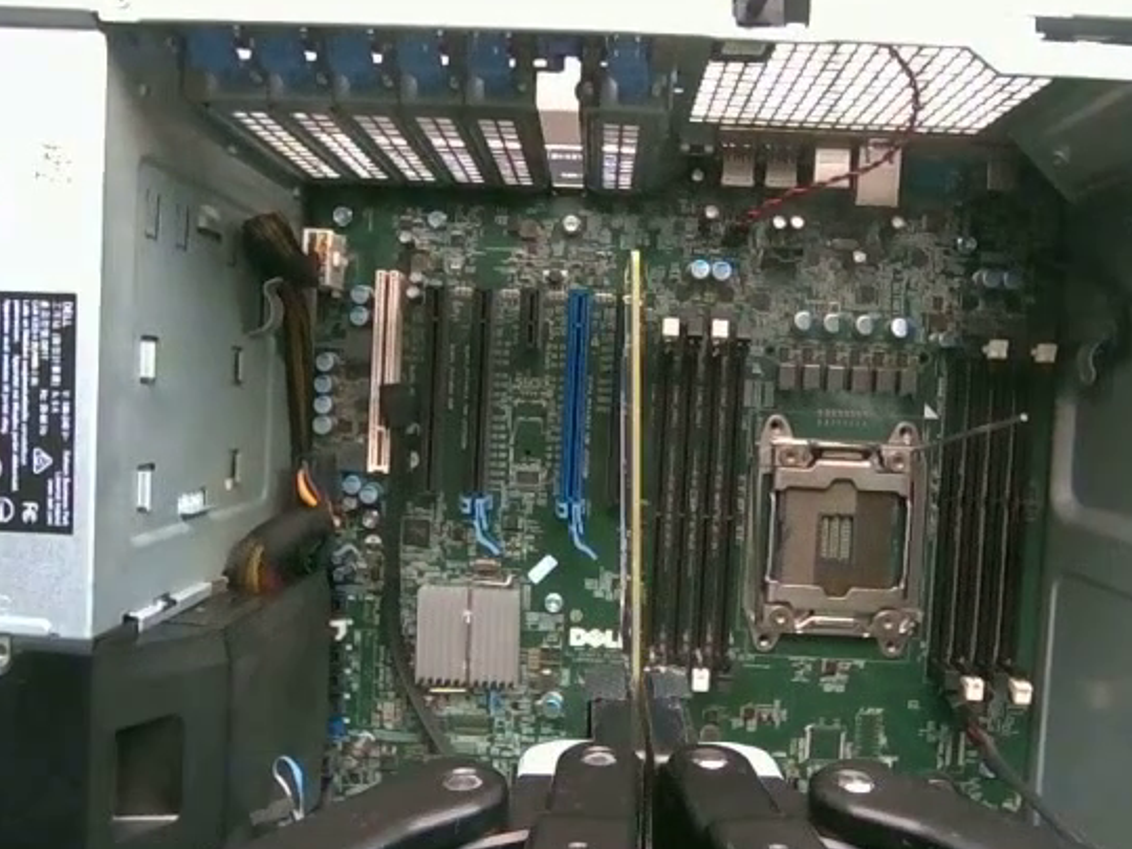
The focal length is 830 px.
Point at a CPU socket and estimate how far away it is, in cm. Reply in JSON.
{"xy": [833, 506], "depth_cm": 35.6}
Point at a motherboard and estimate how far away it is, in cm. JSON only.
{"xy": [839, 405], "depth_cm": 35.8}
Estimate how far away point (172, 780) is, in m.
0.239
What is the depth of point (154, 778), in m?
0.238
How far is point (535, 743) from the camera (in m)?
0.364
